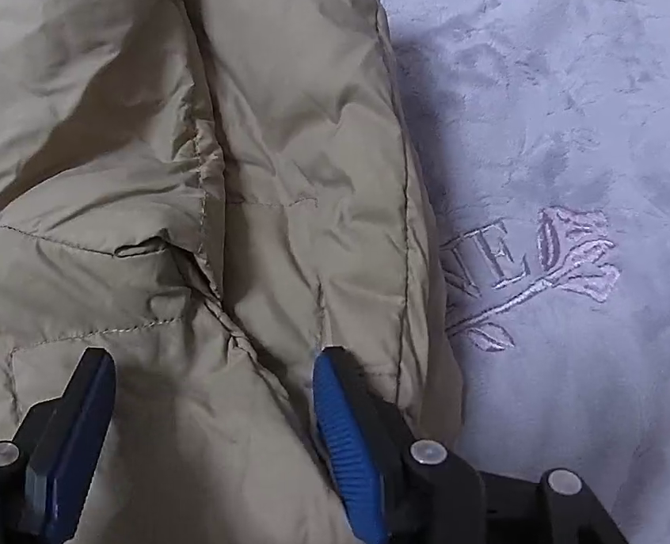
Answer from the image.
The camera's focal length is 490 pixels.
Please tell me whether the point at (613, 256) or the point at (359, 158) is farther from the camera.

the point at (613, 256)

camera to the point at (260, 310) distance pls

roughly 14.1 centimetres

please estimate depth for the point at (344, 186)

roughly 14.2 centimetres

Find the distance between the point at (205, 310) and the camera.

roughly 13.1 centimetres

